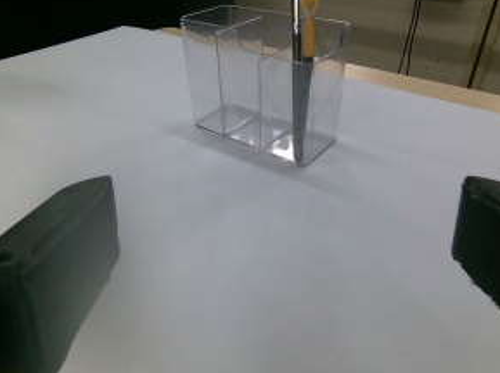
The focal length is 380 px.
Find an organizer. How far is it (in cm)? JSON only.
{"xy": [267, 97], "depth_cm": 28.5}
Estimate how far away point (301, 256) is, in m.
0.22
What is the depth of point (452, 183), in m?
0.27
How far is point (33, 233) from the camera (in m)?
0.06
